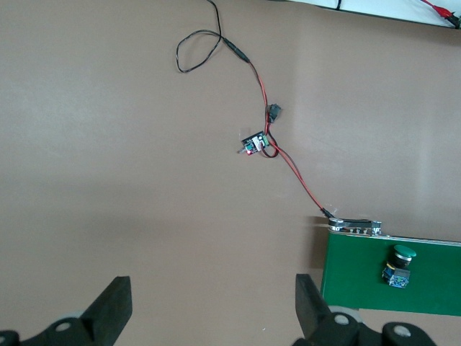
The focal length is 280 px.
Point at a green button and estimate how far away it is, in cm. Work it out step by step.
Location: (402, 250)
Opposite edges: (394, 247), (415, 255)
Apparent size = √((415 - 394)² + (255 - 247)²) = 22 px
True size ≈ 4.3 cm
Depth = focal length × true size / apparent size = 280 × 4.3 / 22 = 54.7 cm
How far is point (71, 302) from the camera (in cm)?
60.2
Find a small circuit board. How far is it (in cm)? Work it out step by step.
Location: (256, 142)
Opposite edges: (242, 150), (266, 138)
Apparent size = √((266 - 242)² + (150 - 138)²) = 27 px
True size ≈ 5.7 cm
Depth = focal length × true size / apparent size = 280 × 5.7 / 27 = 59.1 cm
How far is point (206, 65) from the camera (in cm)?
57.7
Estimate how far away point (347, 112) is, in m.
0.600
